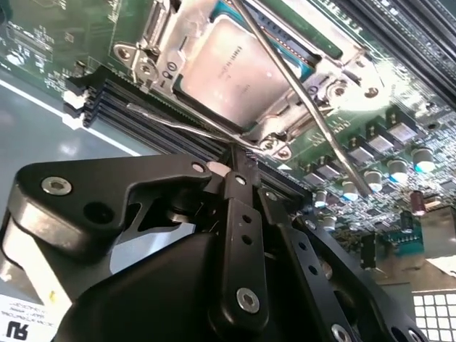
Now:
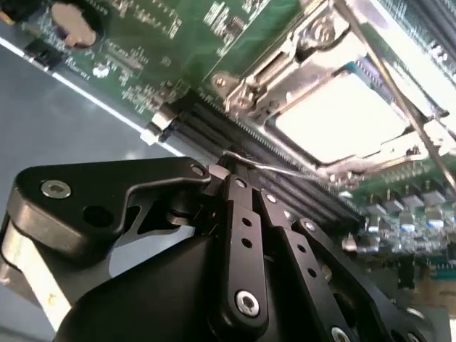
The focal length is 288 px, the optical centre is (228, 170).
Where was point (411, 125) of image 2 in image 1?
[306, 70]
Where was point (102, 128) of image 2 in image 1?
[25, 117]
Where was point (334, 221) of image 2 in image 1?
[284, 200]
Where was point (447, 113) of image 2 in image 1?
[341, 52]
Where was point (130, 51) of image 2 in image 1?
[34, 31]
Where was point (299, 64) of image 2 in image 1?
[176, 13]
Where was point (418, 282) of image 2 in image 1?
[381, 261]
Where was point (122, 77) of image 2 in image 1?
[38, 63]
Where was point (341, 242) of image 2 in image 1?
hidden
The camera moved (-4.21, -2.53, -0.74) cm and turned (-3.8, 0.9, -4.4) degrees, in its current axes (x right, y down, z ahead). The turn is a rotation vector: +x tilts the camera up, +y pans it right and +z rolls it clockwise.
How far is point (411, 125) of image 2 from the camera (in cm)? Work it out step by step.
Same point in image 1: (306, 70)
Lens distortion: small
With the camera's turn undone = (306, 70) rotated by (3.8, -0.9, 4.4) degrees = (311, 55)
Parallax in x = 311 - 411 = -100 px
Pixels from centre = 311 - 228 = 83 px
Depth = (focal length × move right - pixels from centre × move ahead) / parallax = (288 × (-4.21) - 83 × (-0.74)) / (-100) = (-1212.48 - (-61.42)) / (-100) = -1151.06 / (-100) = 11.5 cm
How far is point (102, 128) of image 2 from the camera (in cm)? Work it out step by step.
Same point in image 1: (25, 117)
Lens distortion: small
With the camera's turn undone = (25, 117) rotated by (3.8, -0.9, 4.4) degrees = (20, 80)
Parallax in x = 20 - 102 = -82 px
Pixels from centre = 20 - 228 = -208 px
Depth = (focal length × move right - pixels from centre × move ahead) / parallax = (288 × (-4.21) - (-208) × (-0.74)) / (-82) = (-1212.48 - 153.92) / (-82) = -1366.4 / (-82) = 16.7 cm
